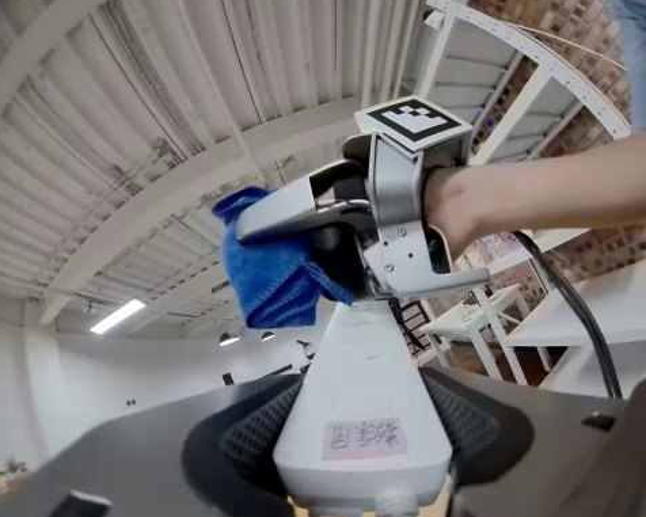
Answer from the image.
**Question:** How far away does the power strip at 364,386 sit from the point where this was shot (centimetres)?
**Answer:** Depth: 7.6 centimetres.

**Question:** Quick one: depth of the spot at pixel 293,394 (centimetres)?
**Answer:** Roughly 7.9 centimetres.

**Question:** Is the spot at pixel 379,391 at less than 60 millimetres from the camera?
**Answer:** no

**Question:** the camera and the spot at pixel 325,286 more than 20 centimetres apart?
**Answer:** no

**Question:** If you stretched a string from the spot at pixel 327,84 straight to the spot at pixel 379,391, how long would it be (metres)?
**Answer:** Best guess: 2.184 metres.

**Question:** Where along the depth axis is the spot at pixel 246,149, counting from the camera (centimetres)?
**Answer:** Roughly 150.4 centimetres.

